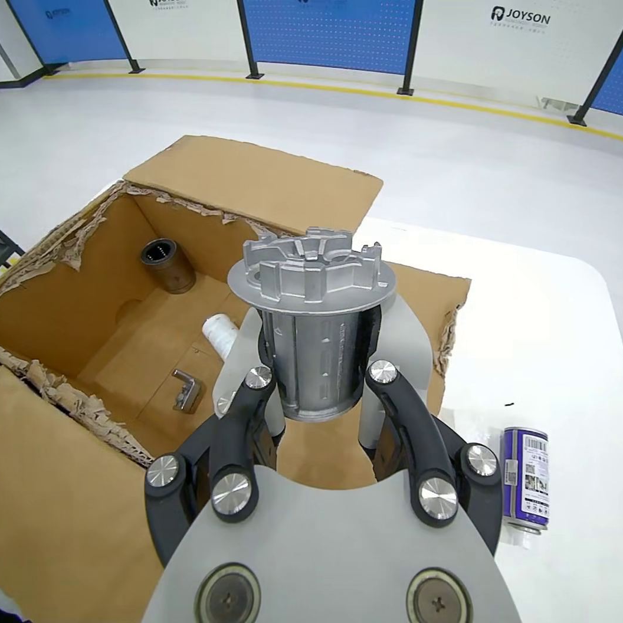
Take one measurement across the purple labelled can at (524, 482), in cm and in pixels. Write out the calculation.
Real size ≈ 9.5 cm
Edge pixels: (523, 429), (526, 529)
Size in the image = √((526 - 523)² + (529 - 429)²) = 100 px
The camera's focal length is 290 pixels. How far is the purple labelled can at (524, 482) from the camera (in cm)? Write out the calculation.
Distance from the camera = focal length × real size / size in the image = 290 × 9.5 / 100 = 27.6 cm
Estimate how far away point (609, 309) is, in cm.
43.0
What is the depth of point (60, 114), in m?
2.301
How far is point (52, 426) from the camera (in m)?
0.200
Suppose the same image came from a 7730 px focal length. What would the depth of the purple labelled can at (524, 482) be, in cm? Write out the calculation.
Distance from the camera = focal length × real size / size in the image = 7730 × 9.5 / 100 = 734.4 cm
